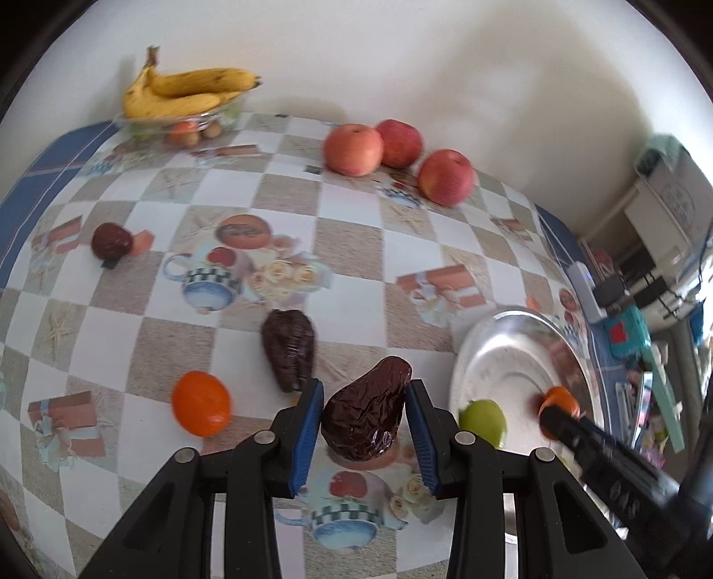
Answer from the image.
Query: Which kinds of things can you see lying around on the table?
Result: Bananas, red and orange fruit, dark wrinkled fruit, a metal bowl
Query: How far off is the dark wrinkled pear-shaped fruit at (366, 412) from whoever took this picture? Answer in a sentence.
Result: It's roughly 10.5cm from the lens.
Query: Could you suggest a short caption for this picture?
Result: Robot gripper picking up wrinkled fruit
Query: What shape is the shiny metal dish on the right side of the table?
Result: Round
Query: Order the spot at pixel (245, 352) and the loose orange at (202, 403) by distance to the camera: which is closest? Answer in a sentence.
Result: The loose orange at (202, 403) sits closer.
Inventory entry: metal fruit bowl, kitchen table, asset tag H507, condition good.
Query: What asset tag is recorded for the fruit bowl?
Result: H507
